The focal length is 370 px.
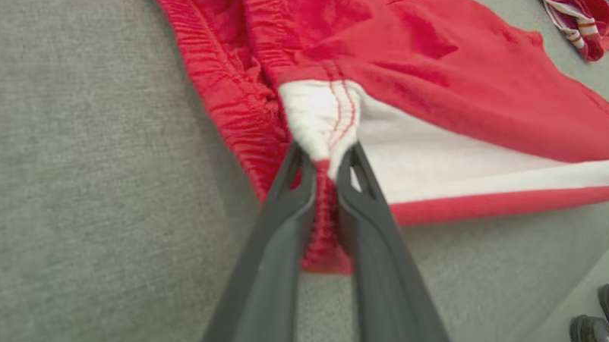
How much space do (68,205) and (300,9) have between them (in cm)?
13.2

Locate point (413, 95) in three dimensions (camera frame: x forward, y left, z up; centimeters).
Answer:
(17.2, -5.2, 3.6)

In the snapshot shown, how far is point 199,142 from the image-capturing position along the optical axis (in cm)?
13.9

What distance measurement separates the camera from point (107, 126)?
0.127m

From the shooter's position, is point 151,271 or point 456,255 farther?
point 456,255

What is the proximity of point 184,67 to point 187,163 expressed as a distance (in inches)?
1.64

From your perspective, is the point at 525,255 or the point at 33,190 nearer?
the point at 33,190

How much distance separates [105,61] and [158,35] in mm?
25

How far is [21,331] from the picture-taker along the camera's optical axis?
0.101 m

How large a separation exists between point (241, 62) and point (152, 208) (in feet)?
0.225

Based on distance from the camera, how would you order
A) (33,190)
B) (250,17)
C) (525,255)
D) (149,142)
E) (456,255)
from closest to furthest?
(33,190), (149,142), (250,17), (456,255), (525,255)

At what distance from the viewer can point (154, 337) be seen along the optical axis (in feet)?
0.379

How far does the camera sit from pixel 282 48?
158 mm

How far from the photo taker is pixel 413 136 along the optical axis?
17.2 cm

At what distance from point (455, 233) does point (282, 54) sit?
4.79 inches

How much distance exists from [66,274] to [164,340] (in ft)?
0.112

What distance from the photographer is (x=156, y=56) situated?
0.473 feet

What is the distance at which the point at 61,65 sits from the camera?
0.127 m

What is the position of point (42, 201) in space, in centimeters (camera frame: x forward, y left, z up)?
(11.1, 7.7, -0.9)

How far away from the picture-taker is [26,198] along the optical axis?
0.110 m

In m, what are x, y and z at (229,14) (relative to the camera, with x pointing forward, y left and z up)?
(0.161, 0.034, 0.071)

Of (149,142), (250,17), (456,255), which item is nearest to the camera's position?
(149,142)

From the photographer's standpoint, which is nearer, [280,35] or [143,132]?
[143,132]
